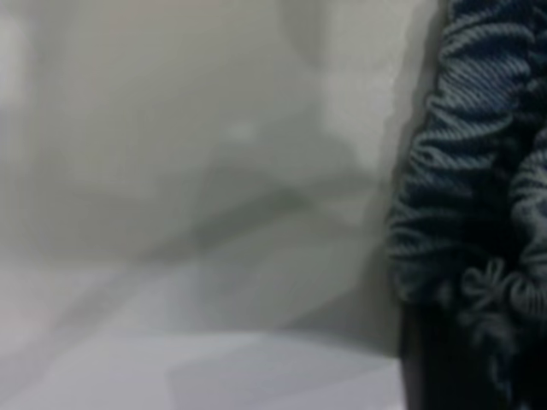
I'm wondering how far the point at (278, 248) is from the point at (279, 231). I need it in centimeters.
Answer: Approx. 0.7 cm.
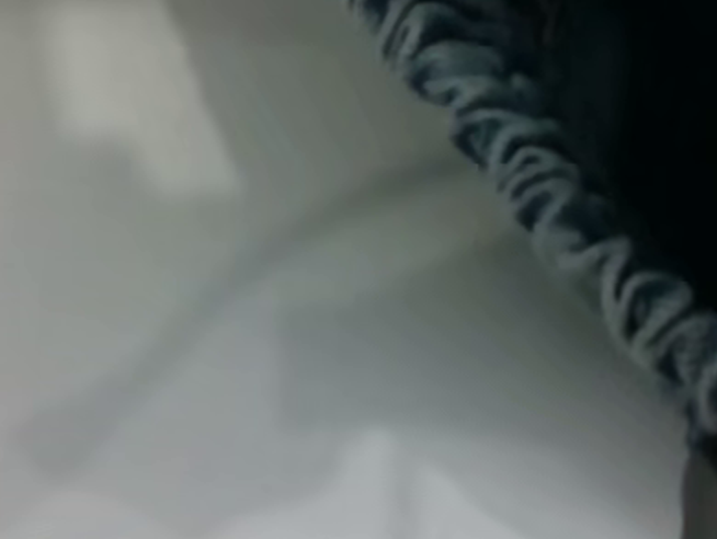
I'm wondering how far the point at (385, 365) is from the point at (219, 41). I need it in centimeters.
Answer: Approx. 8.2 cm.
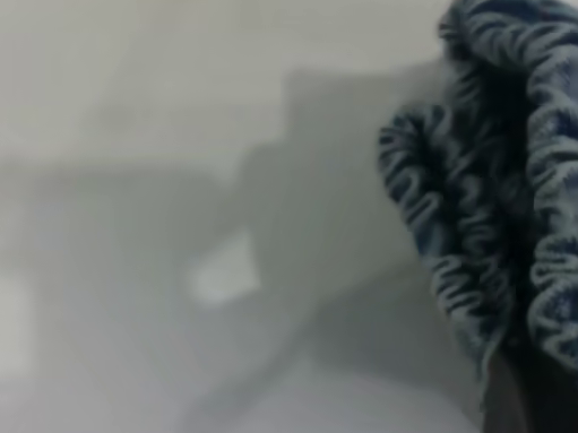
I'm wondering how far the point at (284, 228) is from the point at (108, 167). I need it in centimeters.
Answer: Approx. 8.0 cm.
